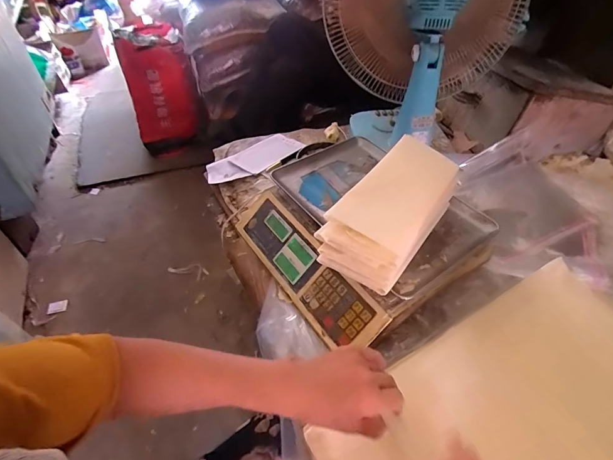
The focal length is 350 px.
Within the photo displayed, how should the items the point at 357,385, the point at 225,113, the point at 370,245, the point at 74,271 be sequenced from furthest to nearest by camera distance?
the point at 225,113 → the point at 74,271 → the point at 370,245 → the point at 357,385

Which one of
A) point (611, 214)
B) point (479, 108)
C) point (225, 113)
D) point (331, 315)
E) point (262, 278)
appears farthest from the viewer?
point (225, 113)

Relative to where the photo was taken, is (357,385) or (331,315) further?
(331,315)

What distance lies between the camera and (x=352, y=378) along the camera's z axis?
34.7cm

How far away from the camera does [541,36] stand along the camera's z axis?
1282 millimetres

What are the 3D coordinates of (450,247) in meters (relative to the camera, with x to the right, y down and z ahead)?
(0.223, 0.027, 0.550)

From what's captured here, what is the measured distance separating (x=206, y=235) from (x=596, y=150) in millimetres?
1162

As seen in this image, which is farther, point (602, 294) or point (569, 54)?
point (569, 54)

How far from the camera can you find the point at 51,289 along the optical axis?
115.4 centimetres

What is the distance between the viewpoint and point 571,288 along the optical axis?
1.826ft

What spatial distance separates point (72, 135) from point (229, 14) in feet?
3.617

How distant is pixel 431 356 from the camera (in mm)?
465

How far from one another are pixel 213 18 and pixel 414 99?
38.99 inches

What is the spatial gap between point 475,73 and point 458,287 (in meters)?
0.500

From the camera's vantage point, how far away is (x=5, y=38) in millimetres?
1339

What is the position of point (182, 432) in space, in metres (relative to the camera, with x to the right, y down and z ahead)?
(-0.309, 0.505, 0.884)

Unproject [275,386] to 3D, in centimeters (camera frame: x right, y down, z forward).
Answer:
(-3.2, 15.9, 36.0)

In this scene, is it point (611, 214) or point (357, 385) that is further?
point (611, 214)

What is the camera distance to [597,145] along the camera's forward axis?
84.2 cm

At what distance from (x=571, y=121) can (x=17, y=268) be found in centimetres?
157.1

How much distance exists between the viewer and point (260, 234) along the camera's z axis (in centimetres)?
64.0

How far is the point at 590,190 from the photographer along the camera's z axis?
771 millimetres

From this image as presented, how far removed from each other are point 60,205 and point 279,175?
122.4 centimetres
